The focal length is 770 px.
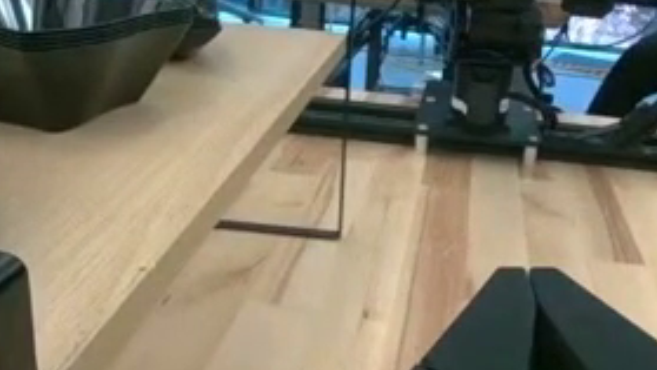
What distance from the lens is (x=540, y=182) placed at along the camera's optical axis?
682mm

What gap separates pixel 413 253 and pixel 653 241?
0.639 ft

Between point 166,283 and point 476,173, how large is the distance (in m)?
0.512

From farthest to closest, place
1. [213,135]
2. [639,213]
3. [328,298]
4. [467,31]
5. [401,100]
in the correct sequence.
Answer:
[401,100] > [467,31] > [639,213] > [328,298] > [213,135]

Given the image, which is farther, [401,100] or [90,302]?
[401,100]

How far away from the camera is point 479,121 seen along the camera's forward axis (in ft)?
2.405

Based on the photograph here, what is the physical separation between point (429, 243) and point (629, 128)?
0.990 feet

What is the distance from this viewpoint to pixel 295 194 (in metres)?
0.633

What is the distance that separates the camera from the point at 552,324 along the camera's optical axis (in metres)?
0.085

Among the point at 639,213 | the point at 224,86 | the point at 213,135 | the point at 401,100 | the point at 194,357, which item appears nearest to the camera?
the point at 213,135

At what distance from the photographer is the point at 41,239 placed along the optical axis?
22.1 cm

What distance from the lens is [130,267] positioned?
209 mm

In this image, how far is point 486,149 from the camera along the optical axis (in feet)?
2.404

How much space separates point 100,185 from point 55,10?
129 mm

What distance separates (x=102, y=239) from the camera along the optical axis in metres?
0.223

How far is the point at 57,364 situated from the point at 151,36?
0.582 feet

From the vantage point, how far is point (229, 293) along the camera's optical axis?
1.593 feet

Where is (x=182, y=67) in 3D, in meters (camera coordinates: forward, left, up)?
(0.405, 0.072, 0.060)

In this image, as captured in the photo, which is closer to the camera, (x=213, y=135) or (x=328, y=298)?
(x=213, y=135)

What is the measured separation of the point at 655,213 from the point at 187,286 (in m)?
0.391

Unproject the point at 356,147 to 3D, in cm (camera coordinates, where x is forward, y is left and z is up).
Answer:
(75.4, -3.0, 3.7)

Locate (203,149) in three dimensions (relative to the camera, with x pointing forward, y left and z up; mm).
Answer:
(297, 45, 13)

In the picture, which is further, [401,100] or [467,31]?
[401,100]
